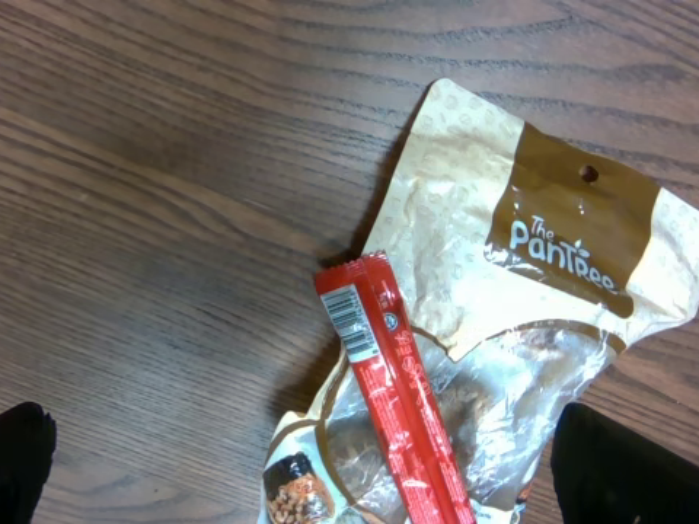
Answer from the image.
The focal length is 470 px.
### The beige snack pouch would fall on which page of a book spread, right or left, if the image is printed mirrored?
left

### With sorted(objs, key=lambda o: -o.x), would the beige snack pouch appear after or before a detection at the image's centre column?
before

